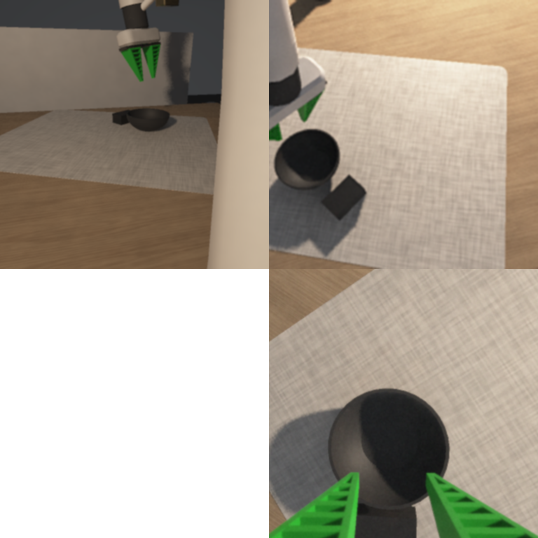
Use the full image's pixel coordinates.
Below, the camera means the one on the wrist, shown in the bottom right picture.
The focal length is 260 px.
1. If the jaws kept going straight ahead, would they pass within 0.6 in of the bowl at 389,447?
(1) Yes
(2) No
2
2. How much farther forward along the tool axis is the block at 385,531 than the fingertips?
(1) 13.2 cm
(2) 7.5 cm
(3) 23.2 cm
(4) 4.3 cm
2
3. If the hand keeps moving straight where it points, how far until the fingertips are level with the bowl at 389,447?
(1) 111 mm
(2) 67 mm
1
